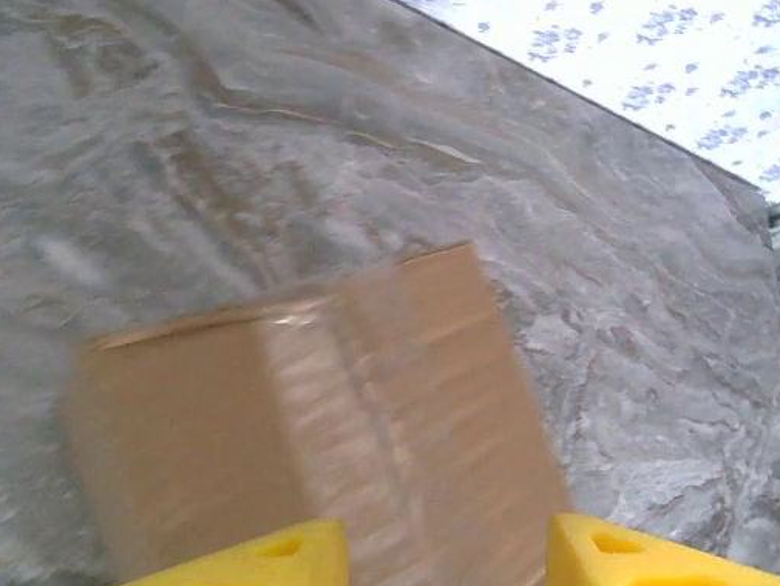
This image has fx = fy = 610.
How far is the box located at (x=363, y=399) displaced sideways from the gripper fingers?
2.3 centimeters left
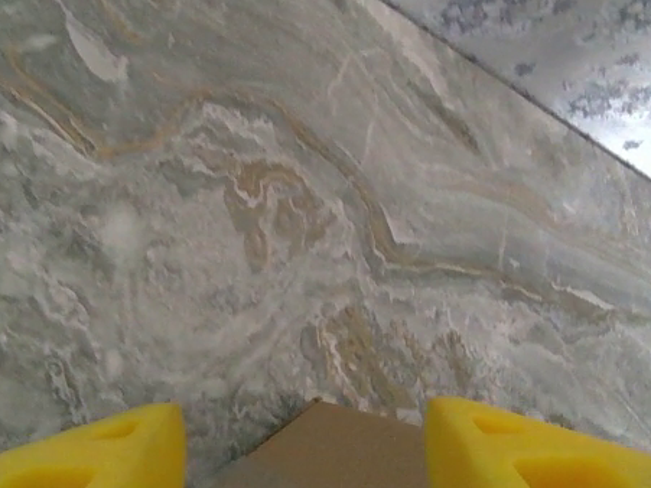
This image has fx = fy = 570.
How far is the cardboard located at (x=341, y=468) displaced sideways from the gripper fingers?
1.4 centimeters right
